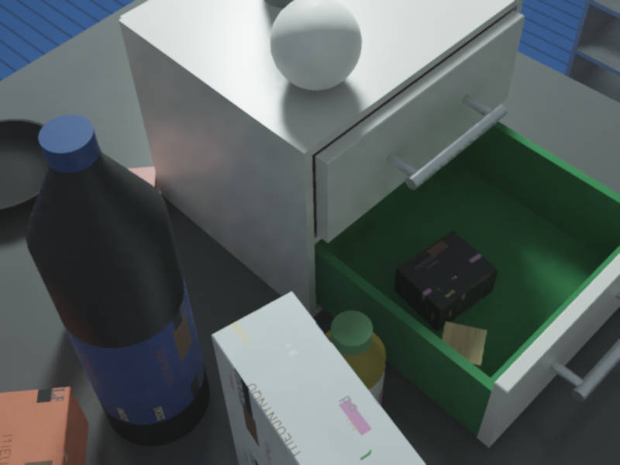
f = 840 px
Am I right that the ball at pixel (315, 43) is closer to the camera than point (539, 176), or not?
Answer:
Yes
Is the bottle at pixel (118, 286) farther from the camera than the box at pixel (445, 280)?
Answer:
No
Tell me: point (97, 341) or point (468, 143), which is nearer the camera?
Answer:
Point (97, 341)
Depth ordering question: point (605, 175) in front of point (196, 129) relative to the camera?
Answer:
No
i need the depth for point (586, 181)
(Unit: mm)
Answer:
~733mm
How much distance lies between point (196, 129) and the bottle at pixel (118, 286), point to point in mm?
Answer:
~220mm
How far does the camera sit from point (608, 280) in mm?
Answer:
~646mm
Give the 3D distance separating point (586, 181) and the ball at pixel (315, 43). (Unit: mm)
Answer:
~300mm
